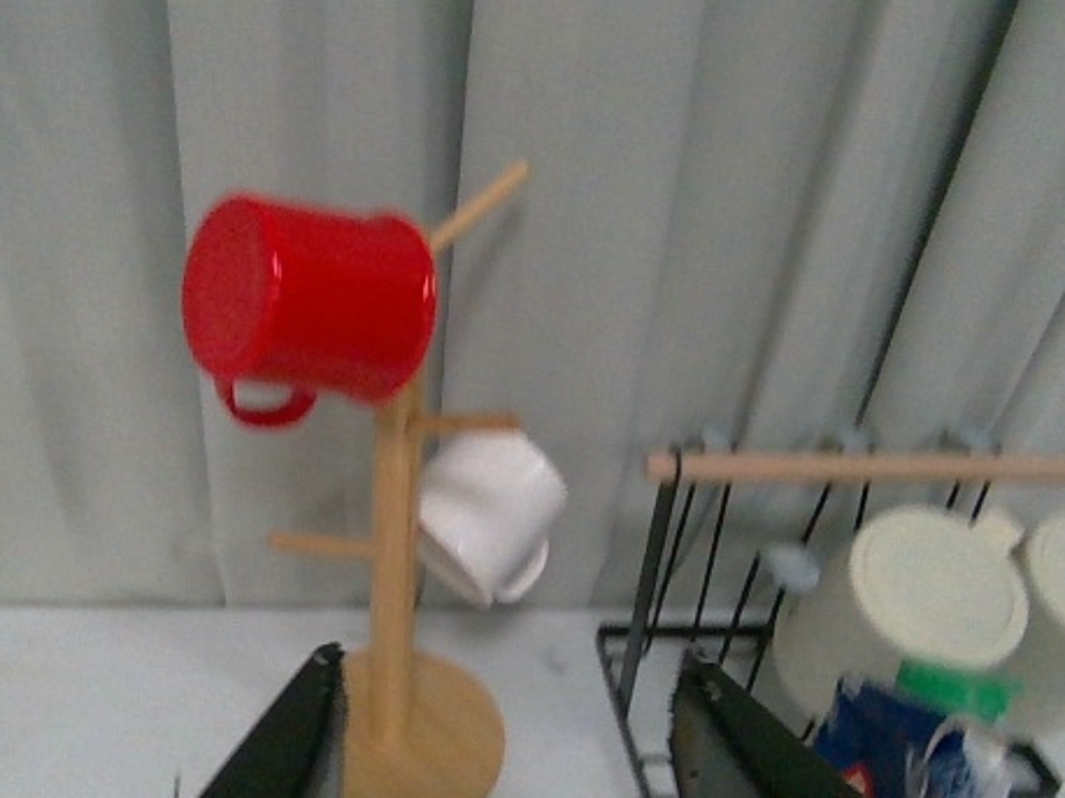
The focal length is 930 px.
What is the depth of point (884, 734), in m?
0.297
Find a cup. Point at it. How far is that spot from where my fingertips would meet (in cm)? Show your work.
Where the fingertips would meet: at (487, 655), depth ≈ 10.2 cm
Cup: at (305, 298), depth ≈ 31.2 cm
Forward = object depth - fingertip depth = 31.2 - 10.2 = 21.0 cm
Right of the fingertips ≈ -4.3 cm
Down from the fingertips ≈ -7.5 cm
Distance = √(forward² + right² + down²) = √(21.0² + (-4.3)² + (-7.5)²) = 22.7 cm
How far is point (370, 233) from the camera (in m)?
0.331
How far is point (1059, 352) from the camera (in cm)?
46.4
